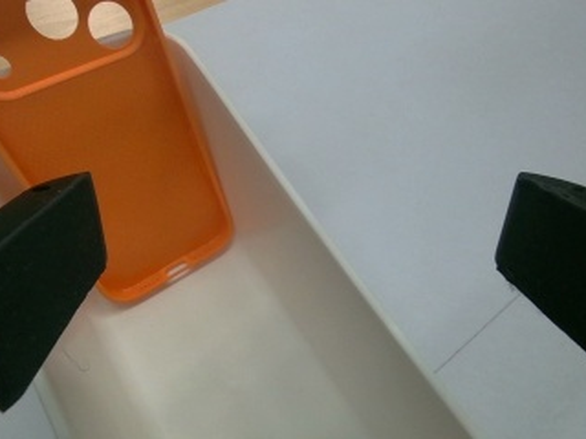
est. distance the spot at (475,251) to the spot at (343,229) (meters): 0.083
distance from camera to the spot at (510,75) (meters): 0.323
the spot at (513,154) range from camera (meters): 0.288
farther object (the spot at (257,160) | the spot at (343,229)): spot at (343,229)
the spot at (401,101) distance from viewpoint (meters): 0.293
